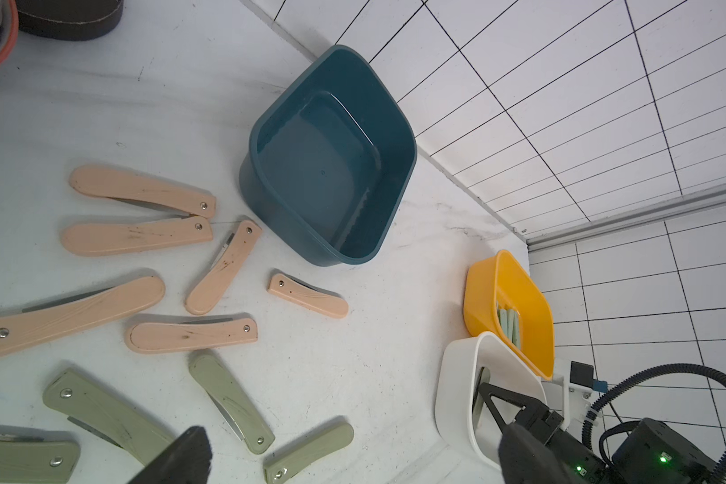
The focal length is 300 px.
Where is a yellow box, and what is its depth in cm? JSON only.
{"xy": [494, 275], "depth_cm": 49.2}
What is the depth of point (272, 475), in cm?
26.5
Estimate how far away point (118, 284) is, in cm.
22.8
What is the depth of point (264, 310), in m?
0.298
